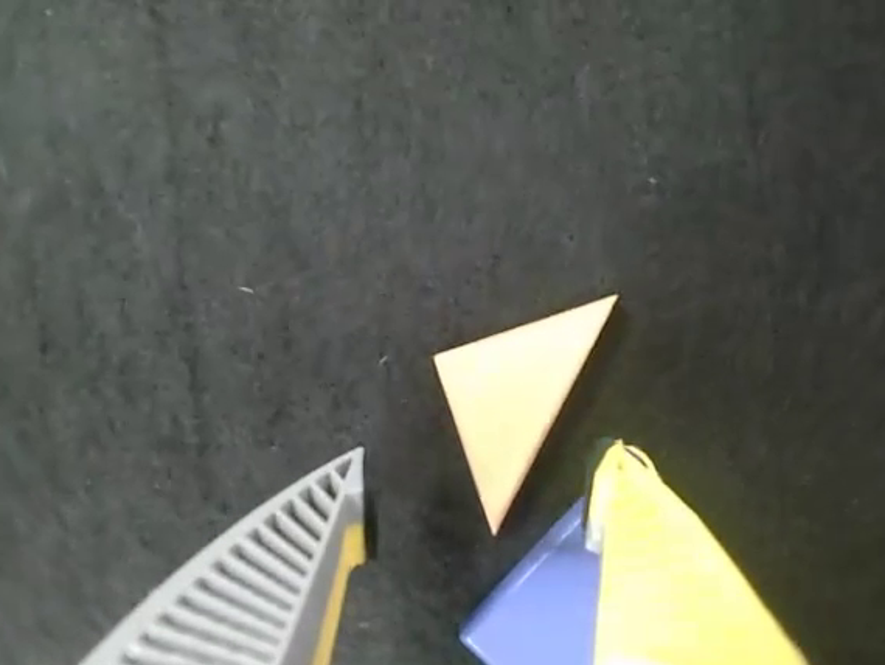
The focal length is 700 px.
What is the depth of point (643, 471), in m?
0.116
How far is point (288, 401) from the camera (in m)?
0.136
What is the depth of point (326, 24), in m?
0.133
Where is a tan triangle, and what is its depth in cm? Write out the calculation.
Pixel: (527, 379)
Edge pixels: (438, 354), (557, 415)
Span in pixels = √((557 − 438)² + (415 − 354)²) = 134 px
True span ≈ 2.4 cm
Depth = focal length × true span / span in pixels = 700 × 2.4 / 134 = 12.5 cm
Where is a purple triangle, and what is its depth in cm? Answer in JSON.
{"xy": [539, 634], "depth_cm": 12.4}
